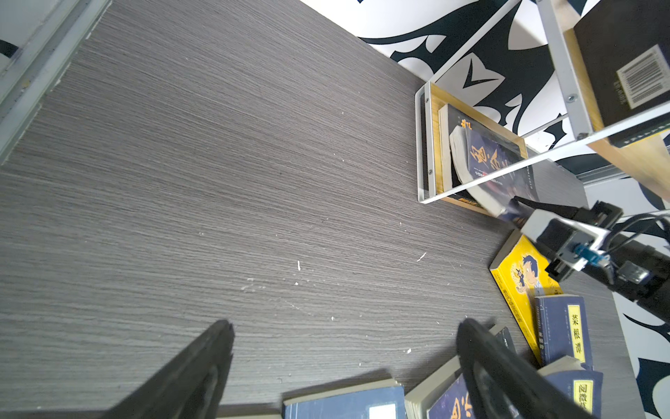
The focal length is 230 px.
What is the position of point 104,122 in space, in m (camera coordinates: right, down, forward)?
(-0.221, -0.067, 0.215)

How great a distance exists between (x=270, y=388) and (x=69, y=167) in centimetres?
25.1

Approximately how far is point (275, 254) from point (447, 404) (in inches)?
9.95

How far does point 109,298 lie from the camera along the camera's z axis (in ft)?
0.612

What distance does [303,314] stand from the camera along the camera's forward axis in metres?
0.250

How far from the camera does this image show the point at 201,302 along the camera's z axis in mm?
213

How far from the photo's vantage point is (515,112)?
22.53 inches

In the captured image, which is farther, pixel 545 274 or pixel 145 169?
pixel 545 274

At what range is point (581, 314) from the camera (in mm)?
437

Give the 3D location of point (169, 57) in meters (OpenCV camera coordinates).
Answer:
(-0.192, -0.147, 0.257)

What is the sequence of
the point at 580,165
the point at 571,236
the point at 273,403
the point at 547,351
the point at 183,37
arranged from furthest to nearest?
the point at 580,165 → the point at 547,351 → the point at 183,37 → the point at 571,236 → the point at 273,403

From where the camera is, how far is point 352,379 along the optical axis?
256 millimetres

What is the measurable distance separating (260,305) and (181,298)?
68mm

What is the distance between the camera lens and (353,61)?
0.391m

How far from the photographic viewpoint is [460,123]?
15.18 inches

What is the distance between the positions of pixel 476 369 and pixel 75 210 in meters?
0.292

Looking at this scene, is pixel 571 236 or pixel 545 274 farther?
pixel 545 274
